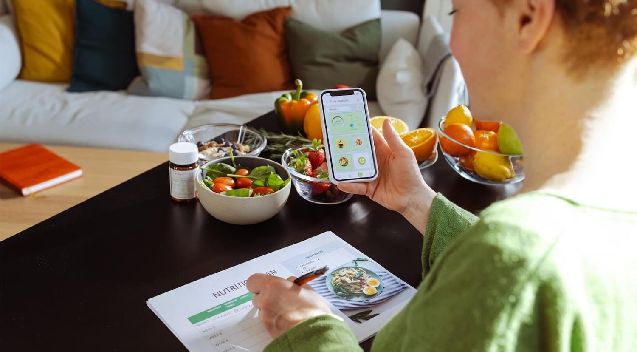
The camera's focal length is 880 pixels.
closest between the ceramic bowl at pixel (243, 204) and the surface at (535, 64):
The surface at (535, 64).
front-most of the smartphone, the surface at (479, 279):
The surface at (479, 279).
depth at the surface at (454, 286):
1.1 meters.
